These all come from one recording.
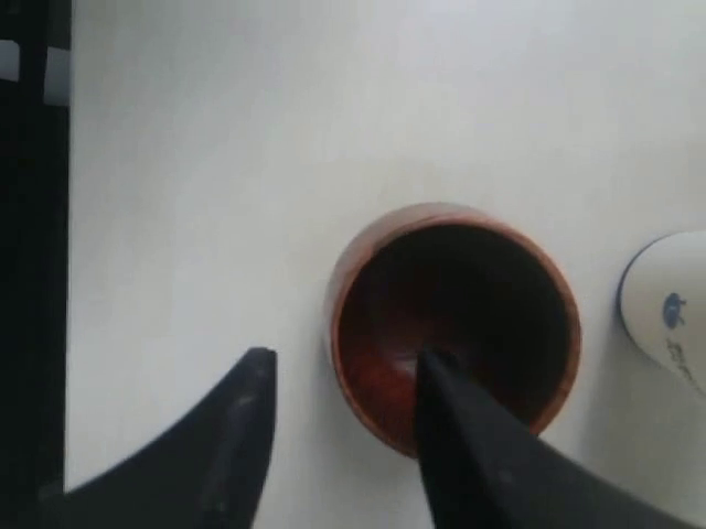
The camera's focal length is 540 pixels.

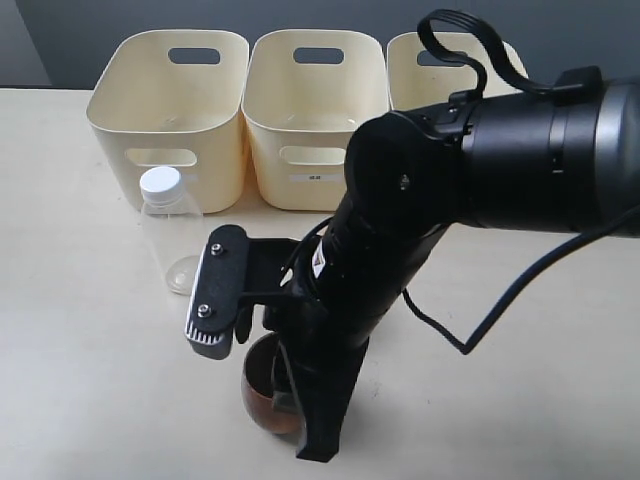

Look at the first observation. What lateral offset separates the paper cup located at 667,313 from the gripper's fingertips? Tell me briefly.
102 millimetres right, approximately.
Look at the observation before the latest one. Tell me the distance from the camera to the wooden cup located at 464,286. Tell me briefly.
210 millimetres from the camera.
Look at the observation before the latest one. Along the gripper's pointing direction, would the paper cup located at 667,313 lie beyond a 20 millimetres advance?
yep
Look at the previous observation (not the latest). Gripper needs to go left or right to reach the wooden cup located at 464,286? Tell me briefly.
Right, as far as I can tell.
